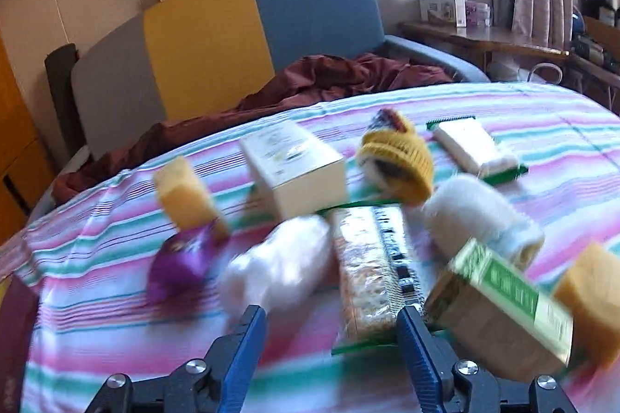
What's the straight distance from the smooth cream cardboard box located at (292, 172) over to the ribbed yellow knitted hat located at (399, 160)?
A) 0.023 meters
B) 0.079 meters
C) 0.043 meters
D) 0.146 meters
B) 0.079 meters
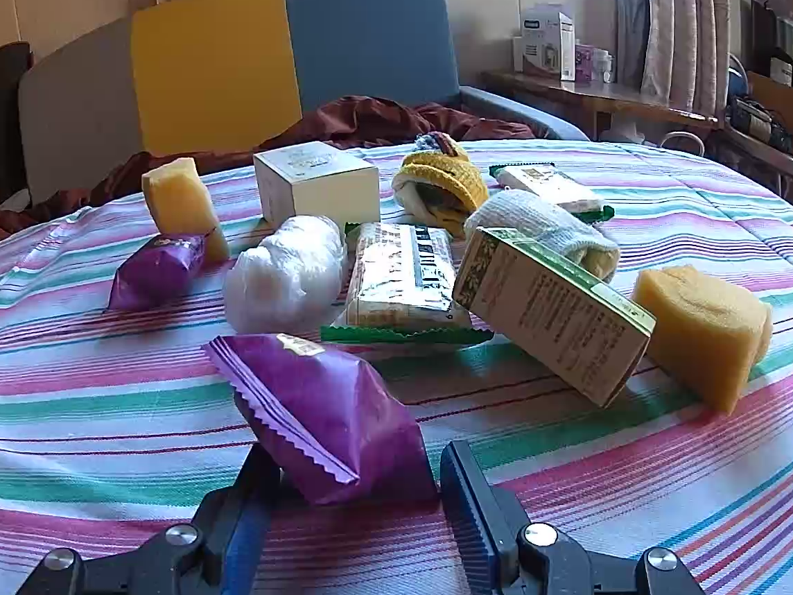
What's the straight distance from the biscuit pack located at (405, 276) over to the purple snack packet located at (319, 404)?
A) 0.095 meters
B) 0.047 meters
A) 0.095 meters
